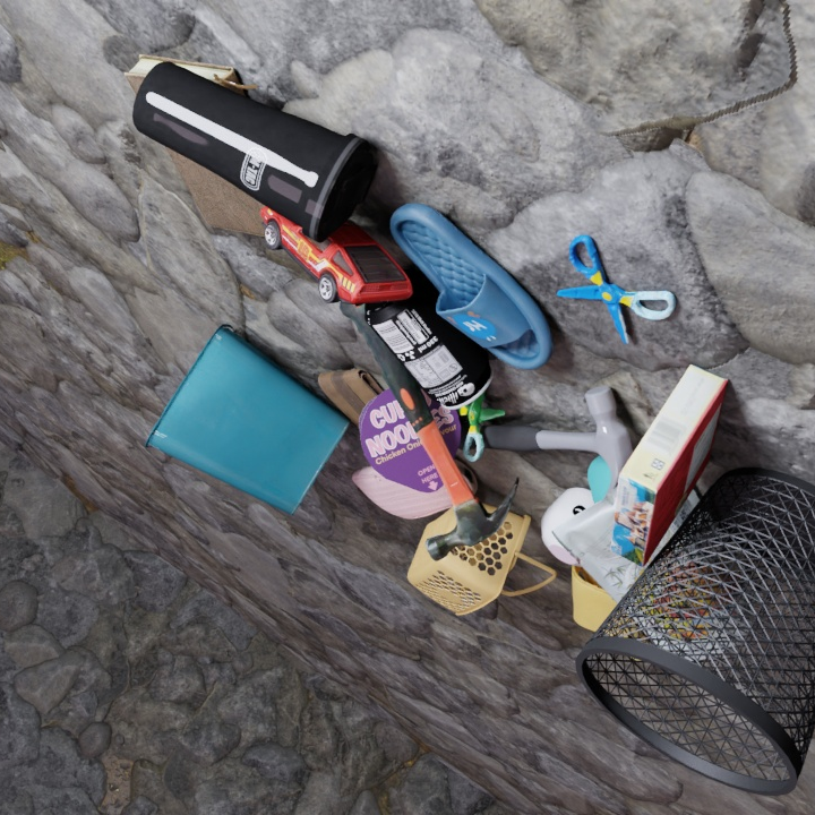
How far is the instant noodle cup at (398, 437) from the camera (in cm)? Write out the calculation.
Endpoints: (361, 413), (458, 451)
Physical span ≈ 12.9 cm
Span in pixels = √((458 - 361)² + (451 - 413)²) = 104 px
Focal length ≈ 1040 px
Distance = focal length · physical span / span in pixels = 1040 · 12.9 / 104 = 129.0 cm
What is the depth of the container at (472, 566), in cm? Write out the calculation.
Endpoints: (407, 572), (555, 572)
Physical span ≈ 20.6 cm
Span in pixels = 555 - 407 = 148 px
Distance = focal length · physical span / span in pixels = 1040 · 20.6 / 148 = 144.8 cm
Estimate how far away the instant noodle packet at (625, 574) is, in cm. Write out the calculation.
Endpoints: (716, 483), (579, 624)
Physical span ≈ 21.4 cm
Span in pixels = √((716 - 579)² + (624 - 483)²) = 197 px
Distance = focal length · physical span / span in pixels = 1040 · 21.4 / 197 = 113.0 cm
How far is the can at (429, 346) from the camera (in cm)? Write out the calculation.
Endpoints: (390, 302), (471, 402)
Physical span ≈ 13.8 cm
Span in pixels = √((471 - 390)² + (402 - 302)²) = 129 px
Distance = focal length · physical span / span in pixels = 1040 · 13.8 / 129 = 111.3 cm
